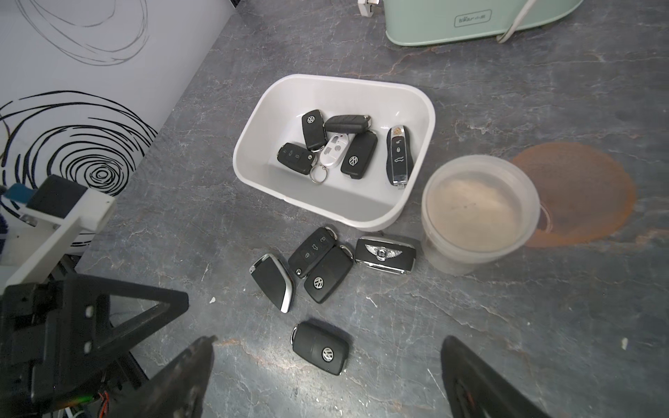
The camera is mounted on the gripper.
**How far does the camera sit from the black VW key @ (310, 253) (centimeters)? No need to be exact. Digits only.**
29

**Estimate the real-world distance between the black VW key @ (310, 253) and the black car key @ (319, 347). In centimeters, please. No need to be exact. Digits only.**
10

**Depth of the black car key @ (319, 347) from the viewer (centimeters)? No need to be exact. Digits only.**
26

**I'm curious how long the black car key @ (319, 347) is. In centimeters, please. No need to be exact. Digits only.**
7

